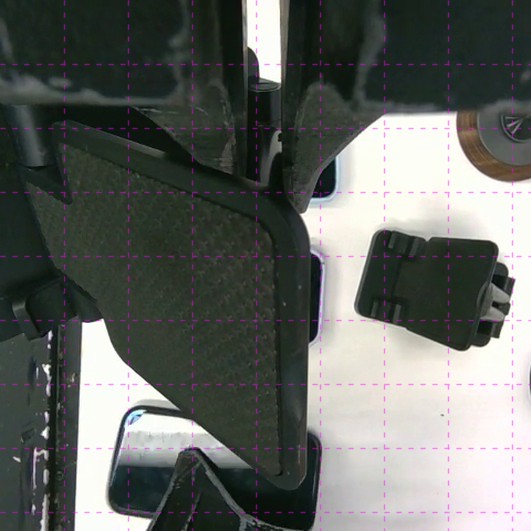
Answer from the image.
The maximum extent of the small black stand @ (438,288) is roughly 110 millimeters.
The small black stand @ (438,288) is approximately 68 millimeters in width.
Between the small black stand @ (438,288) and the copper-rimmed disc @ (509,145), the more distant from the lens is the copper-rimmed disc.
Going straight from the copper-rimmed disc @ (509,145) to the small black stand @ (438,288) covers 146 millimeters.
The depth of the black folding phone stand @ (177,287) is 98 millimeters.
